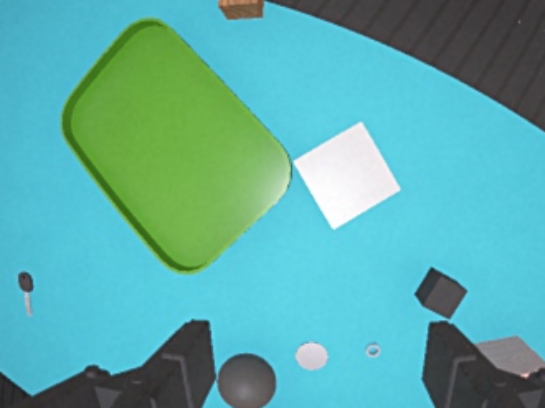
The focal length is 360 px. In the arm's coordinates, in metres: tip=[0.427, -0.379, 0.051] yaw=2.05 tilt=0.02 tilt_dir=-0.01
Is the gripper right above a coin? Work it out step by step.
Coin: pixel (311, 355)
Going straight down, the gripper lands at: (321, 265)
Offset right in the image ≈ -0.007 m
Offset up in the image ≈ -0.068 m
Image right, in the arm's axes = (cos(yaw), sin(yaw)) = (cos(2.05), sin(2.05)) = (-0.461, 0.887)
Image up, in the arm's axes = (-sin(yaw), cos(yaw)) = (-0.887, -0.461)
Move = offset right × image right + offset up × image up = -0.007 × (-0.461, 0.887) + (-0.068) × (-0.887, -0.461) = (0.064, 0.025) m
Target = tip + move = (0.427, -0.379) + (0.064, 0.025) = (0.491, -0.354) m
Distance to move = √(0.064² + 0.025²) = 0.069 m
Lined up (within 0.02 m)? 0.069 ≥ 0.02, so no
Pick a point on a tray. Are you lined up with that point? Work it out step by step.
Tray: pixel (172, 147)
Going straight down, the gripper lands at: (321, 265)
Offset right in the image ≈ -0.101 m
Offset up in the image ≈ 0.081 m
Image right, in the arm's axes = (cos(yaw), sin(yaw)) = (cos(2.05), sin(2.05)) = (-0.461, 0.887)
Image up, in the arm's axes = (-sin(yaw), cos(yaw)) = (-0.887, -0.461)
Move = offset right × image right + offset up × image up = -0.101 × (-0.461, 0.887) + 0.081 × (-0.887, -0.461) = (-0.025, -0.127) m
Target = tip + move = (0.427, -0.379) + (-0.025, -0.127) = (0.402, -0.506) m
Distance to move = √((-0.025)² + (-0.127)²) = 0.129 m
Lined up (within 0.02 m)? 0.129 ≥ 0.02, so no
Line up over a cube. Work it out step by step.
Cube: pixel (440, 293)
Going straight down, the gripper lands at: (321, 265)
Offset right in the image ≈ 0.076 m
Offset up in the image ≈ -0.012 m
Image right, in the arm's axes = (cos(yaw), sin(yaw)) = (cos(2.05), sin(2.05)) = (-0.461, 0.887)
Image up, in the arm's axes = (-sin(yaw), cos(yaw)) = (-0.887, -0.461)
Move = offset right × image right + offset up × image up = 0.076 × (-0.461, 0.887) + (-0.012) × (-0.887, -0.461) = (-0.024, 0.073) m
Target = tip + move = (0.427, -0.379) + (-0.024, 0.073) = (0.403, -0.306) m
Distance to move = √((-0.024)² + 0.073²) = 0.077 m
Lined up before moving (within 0.02 m)? 0.077 ≥ 0.02, so no
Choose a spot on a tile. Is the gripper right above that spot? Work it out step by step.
Tile: pixel (347, 175)
Going straight down, the gripper lands at: (321, 265)
Offset right in the image ≈ 0.017 m
Offset up in the image ≈ 0.060 m
Image right, in the arm's axes = (cos(yaw), sin(yaw)) = (cos(2.05), sin(2.05)) = (-0.461, 0.887)
Image up, in the arm's axes = (-sin(yaw), cos(yaw)) = (-0.887, -0.461)
Move = offset right × image right + offset up × image up = 0.017 × (-0.461, 0.887) + 0.060 × (-0.887, -0.461) = (-0.061, -0.013) m
Target = tip + move = (0.427, -0.379) + (-0.061, -0.013) = (0.366, -0.392) m
Distance to move = √((-0.061)² + (-0.013)²) = 0.062 m
Lined up (within 0.02 m)? 0.062 ≥ 0.02, so no
